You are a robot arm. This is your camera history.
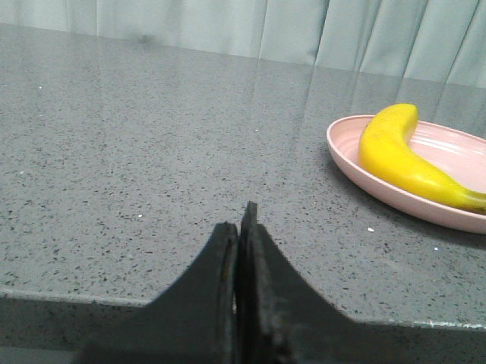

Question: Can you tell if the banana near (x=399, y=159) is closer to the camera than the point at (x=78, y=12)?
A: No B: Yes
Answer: B

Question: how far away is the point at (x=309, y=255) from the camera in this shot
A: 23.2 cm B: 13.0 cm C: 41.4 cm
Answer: A

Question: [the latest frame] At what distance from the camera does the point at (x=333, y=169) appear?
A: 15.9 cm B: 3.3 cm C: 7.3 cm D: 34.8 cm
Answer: D

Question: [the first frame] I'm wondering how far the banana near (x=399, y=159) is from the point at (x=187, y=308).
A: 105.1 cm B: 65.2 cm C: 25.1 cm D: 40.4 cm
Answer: C

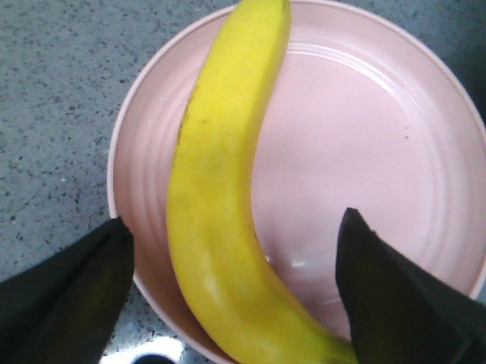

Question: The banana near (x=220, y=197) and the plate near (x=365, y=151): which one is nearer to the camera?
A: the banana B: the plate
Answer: A

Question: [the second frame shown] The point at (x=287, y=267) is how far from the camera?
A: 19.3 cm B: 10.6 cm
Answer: A

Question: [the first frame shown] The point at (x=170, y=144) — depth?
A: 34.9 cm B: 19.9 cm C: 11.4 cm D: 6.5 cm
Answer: A

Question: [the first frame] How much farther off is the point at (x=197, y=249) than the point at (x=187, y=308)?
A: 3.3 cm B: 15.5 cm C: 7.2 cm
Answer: B

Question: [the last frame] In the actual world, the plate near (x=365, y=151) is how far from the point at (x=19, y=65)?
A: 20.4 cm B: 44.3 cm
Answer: A

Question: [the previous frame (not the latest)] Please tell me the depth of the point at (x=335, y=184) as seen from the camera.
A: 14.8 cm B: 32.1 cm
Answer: B

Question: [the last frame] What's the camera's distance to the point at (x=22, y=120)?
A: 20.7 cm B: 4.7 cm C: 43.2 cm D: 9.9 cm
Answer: A

